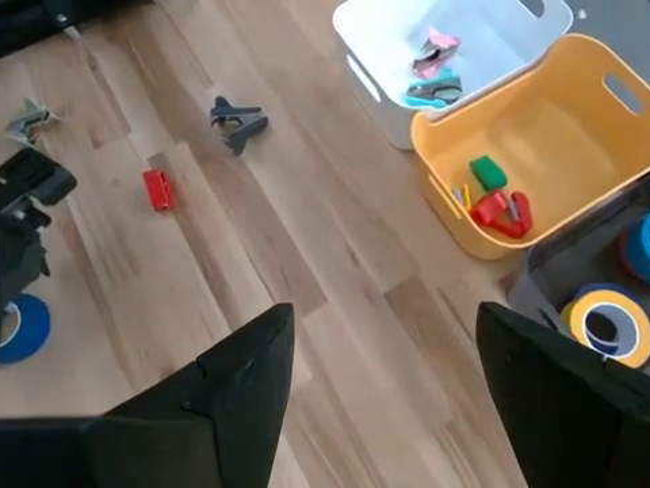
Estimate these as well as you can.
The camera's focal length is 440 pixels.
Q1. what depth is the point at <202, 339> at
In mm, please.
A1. 395 millimetres

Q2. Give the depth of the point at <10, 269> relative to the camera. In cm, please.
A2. 29.6 centimetres

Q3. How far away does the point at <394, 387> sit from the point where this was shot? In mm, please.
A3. 367 millimetres

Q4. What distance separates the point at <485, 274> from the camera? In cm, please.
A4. 39.3 centimetres

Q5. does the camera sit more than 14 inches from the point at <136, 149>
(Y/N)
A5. Y

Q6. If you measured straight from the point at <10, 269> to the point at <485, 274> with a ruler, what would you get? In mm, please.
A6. 366 millimetres

